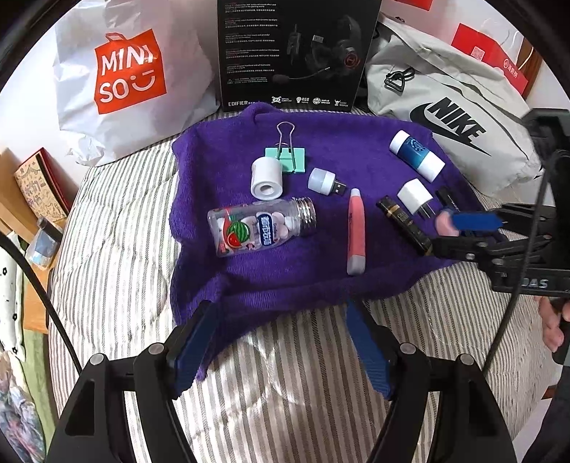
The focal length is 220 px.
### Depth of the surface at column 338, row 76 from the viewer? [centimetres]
About 27.0 centimetres

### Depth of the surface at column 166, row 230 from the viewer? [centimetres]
About 19.4 centimetres

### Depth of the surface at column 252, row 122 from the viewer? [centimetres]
About 23.1 centimetres

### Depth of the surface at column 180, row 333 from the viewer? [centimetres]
About 8.0 centimetres

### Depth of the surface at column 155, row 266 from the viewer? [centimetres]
About 17.5 centimetres

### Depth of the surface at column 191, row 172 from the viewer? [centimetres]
About 18.8 centimetres

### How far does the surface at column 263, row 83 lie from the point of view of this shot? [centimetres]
About 26.8 centimetres

